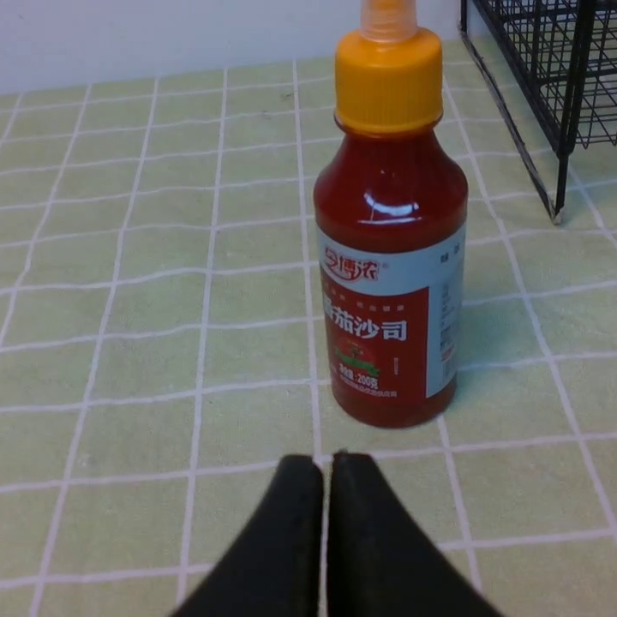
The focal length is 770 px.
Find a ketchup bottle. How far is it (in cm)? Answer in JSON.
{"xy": [391, 194], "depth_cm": 23.3}
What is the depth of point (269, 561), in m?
0.08
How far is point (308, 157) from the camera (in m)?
0.45
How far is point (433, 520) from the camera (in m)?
0.26
